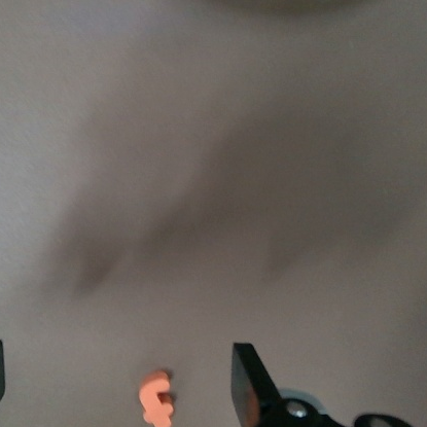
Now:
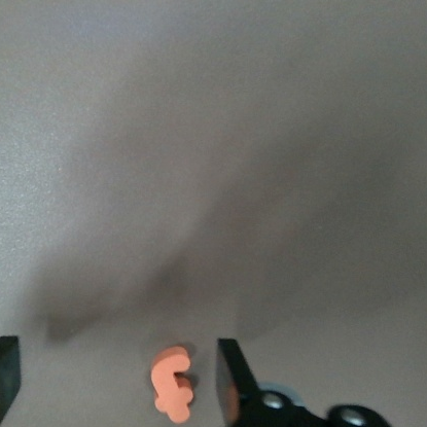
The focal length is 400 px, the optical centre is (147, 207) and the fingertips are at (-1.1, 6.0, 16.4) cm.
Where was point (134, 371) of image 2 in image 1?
[126, 391]
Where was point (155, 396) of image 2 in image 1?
[143, 411]
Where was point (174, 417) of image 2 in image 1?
[158, 426]
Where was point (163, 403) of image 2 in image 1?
[149, 416]
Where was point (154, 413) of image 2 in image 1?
[143, 423]
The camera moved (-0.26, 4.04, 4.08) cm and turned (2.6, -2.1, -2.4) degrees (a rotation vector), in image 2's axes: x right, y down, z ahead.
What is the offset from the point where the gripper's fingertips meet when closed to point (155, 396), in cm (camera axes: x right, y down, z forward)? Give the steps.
In image 1: (143, 411)
Lens distortion: small
With the camera's turn undone = (143, 411) rotated by (-2.6, 2.1, 2.4) degrees = (149, 434)
Disparity in y = 434 - 396 = 38 px
Pixels from centre = 434 - 207 = 227 px
Depth = (focal length · move down - pixels from centre · move ahead) / disparity = (400 · 4.04 - 227 · 4.08) / 38 = (1616 - 926.16) / 38 = 689.84 / 38 = 18.2 cm
Right of the camera = (x - centre x) · depth / focal length = (155 - 147) · 18.2 / 400 = 0.4 cm
Down from the camera = (y - centre y) · depth / focal length = (396 - 207) · 18.2 / 400 = 8.6 cm
From the fingertips = (right, down, depth) - fingertips = (0.4, 8.6, 18.2) - (-1.1, 6.0, 16.4) = (1.5, 2.6, 1.8) cm
Between the fingers? no
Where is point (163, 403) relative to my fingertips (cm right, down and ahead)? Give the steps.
In image 1: (149, 416)
Lens distortion: small
With the camera's turn undone = (149, 416) rotated by (-2.6, 2.1, 2.4) degrees = (155, 440)
Disparity in y = 440 - 403 = 37 px
Pixels from centre = 440 - 207 = 233 px
Depth = (focal length · move down - pixels from centre · move ahead) / disparity = (400 · 4.04 - 233 · 4.08) / 37 = (1616 - 950.64) / 37 = 665.36 / 37 = 18.0 cm
Right of the camera = (x - centre x) · depth / focal length = (163 - 147) · 18.0 / 400 = 0.7 cm
Down from the camera = (y - centre y) · depth / focal length = (403 - 207) · 18.0 / 400 = 8.8 cm
From the fingertips = (right, down, depth) - fingertips = (0.7, 8.8, 18.0) - (-1.1, 6.0, 16.4) = (1.8, 2.8, 1.6) cm
Between the fingers? no
